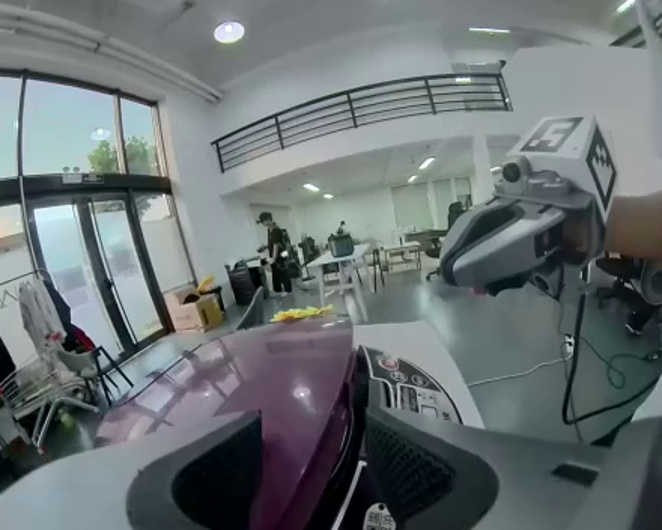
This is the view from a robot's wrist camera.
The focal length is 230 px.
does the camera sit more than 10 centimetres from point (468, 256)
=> Yes
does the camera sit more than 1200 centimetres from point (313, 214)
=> No
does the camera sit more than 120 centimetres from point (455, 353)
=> Yes
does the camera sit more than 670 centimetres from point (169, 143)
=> No
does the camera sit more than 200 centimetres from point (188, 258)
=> Yes
